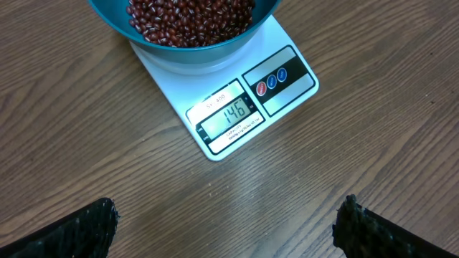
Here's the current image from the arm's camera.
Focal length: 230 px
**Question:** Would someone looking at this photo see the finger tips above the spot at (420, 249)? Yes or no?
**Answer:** Yes

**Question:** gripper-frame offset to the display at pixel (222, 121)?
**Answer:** Left: 0.8 cm, down: 2.8 cm, forward: 15.4 cm

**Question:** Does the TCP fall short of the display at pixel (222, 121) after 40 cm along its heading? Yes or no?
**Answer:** No

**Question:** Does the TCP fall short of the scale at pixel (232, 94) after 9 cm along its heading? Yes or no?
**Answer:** Yes

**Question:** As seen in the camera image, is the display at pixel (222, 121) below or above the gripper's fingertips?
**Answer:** Above

